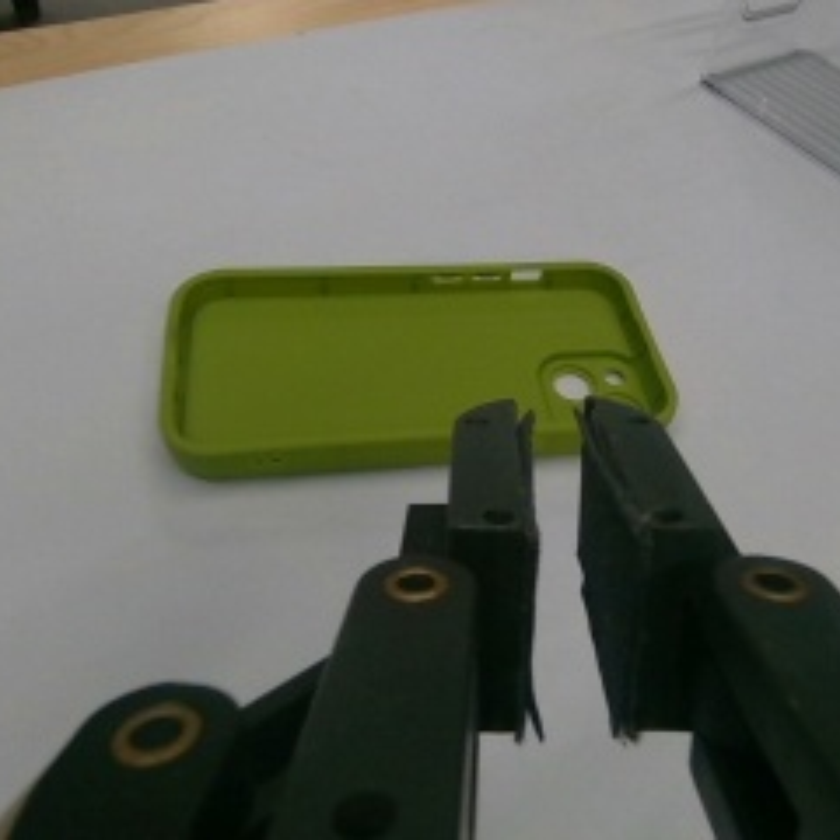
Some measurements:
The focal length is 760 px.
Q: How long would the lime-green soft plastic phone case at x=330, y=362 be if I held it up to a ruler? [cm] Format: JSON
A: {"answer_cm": 15.7}
